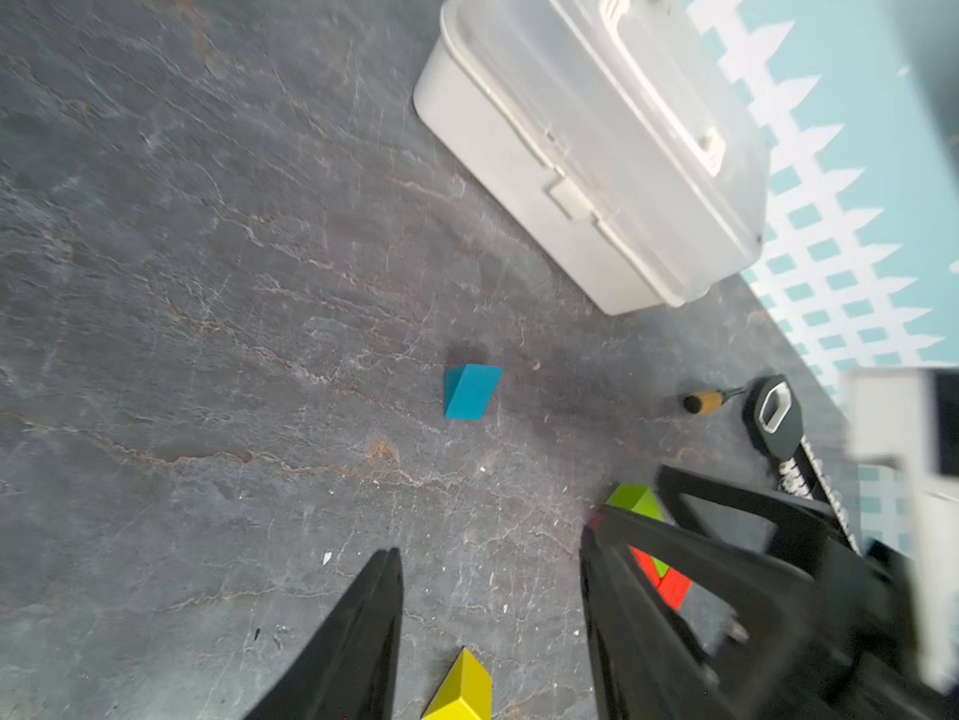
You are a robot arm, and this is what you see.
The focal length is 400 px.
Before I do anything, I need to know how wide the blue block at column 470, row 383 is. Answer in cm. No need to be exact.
3

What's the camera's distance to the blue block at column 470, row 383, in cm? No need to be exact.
26

